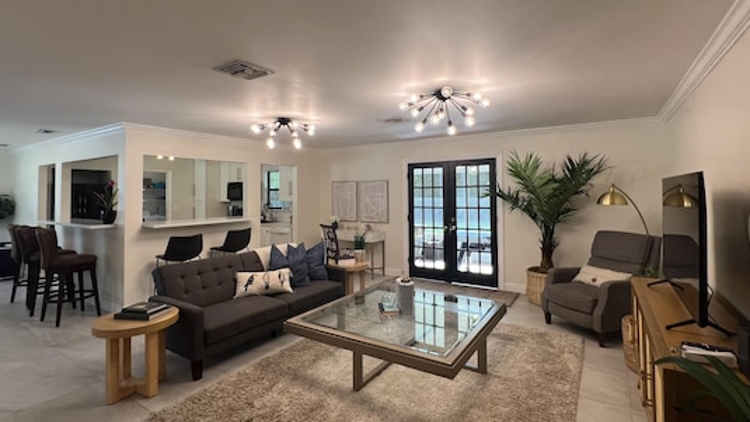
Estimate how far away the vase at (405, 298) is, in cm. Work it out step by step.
Opposite edges: (405, 278), (406, 315)
True size ≈ 34.0 cm
Size in the image = √((406 - 405)² + (315 - 278)²) = 37 px
Focal length ≈ 370 px
Depth = focal length × true size / size in the image = 370 × 34.0 / 37 = 340.0 cm
